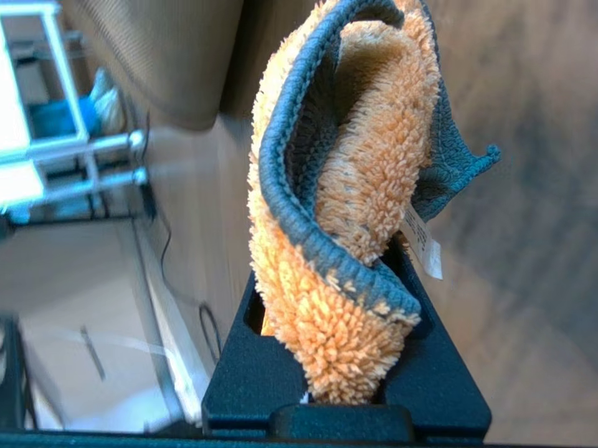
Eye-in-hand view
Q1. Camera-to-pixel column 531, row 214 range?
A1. ~21.3 cm

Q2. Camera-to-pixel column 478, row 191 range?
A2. ~23.8 cm

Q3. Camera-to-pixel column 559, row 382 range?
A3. ~22.5 cm

